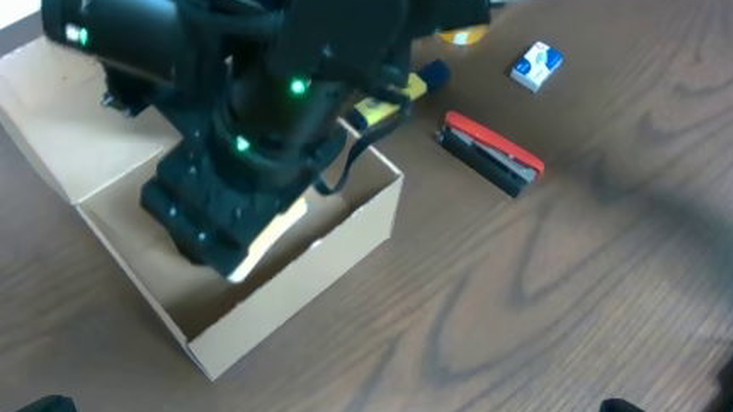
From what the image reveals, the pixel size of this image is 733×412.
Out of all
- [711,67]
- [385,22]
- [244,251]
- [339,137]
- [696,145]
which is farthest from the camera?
[711,67]

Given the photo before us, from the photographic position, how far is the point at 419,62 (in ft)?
1.950

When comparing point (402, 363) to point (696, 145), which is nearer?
point (402, 363)

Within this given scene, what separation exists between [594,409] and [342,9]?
1.242 feet

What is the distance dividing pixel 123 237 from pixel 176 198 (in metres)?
0.214

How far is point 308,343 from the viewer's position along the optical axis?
17.14 inches

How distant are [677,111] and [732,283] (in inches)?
7.38

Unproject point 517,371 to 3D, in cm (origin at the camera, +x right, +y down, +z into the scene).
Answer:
(11.8, 13.1, 43.8)

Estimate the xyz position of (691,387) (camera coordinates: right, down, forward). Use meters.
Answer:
(0.255, 0.143, 0.442)

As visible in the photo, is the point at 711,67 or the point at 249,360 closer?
the point at 249,360

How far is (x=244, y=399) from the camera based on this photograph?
409 millimetres

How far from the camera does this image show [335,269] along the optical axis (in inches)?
17.26

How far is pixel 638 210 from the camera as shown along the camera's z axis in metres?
0.522

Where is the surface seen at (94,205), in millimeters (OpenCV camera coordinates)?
(-195, -1, 382)

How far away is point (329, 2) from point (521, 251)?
36.2cm

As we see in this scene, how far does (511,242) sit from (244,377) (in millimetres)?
255

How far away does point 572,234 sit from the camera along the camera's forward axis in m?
0.504

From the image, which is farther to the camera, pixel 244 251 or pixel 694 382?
pixel 694 382

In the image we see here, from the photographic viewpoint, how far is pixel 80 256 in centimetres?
45.7

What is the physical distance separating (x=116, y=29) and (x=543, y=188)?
1.374ft

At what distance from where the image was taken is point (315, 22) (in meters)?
0.183

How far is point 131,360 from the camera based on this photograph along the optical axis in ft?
1.368

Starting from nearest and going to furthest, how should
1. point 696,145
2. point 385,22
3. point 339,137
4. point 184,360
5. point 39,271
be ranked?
1. point 385,22
2. point 339,137
3. point 184,360
4. point 39,271
5. point 696,145
